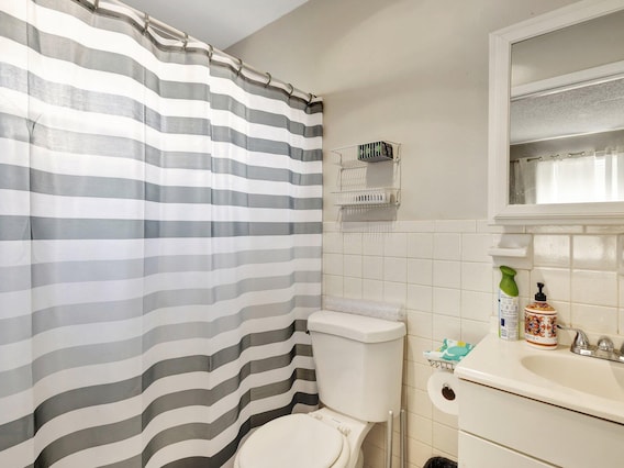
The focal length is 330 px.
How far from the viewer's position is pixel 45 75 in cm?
91

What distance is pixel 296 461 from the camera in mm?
1124

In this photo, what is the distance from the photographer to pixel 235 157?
4.63 feet

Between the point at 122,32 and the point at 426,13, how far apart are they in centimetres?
120

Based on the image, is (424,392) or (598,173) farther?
(424,392)

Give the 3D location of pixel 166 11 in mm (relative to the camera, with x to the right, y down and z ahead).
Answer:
(-850, -1298, 1906)

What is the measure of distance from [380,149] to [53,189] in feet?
3.88

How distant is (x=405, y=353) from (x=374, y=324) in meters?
0.21

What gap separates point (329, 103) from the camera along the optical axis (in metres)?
1.77

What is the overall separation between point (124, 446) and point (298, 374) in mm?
838

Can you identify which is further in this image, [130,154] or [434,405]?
[434,405]

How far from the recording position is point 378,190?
1.52 m

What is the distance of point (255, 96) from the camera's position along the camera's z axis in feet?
4.96

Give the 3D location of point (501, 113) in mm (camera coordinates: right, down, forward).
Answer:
(645, -410, 1128)

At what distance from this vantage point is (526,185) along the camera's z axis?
1.10m

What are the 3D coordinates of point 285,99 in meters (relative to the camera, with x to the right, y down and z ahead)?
(-0.13, -0.67, 1.63)

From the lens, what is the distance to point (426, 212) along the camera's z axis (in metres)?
1.43

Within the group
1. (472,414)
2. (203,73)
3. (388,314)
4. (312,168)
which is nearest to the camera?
(472,414)

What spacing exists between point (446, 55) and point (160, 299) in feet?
4.90

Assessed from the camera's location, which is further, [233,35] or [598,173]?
[233,35]

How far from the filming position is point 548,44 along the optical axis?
1077mm

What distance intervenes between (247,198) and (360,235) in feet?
1.90

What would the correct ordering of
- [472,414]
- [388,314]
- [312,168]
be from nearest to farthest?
[472,414], [388,314], [312,168]
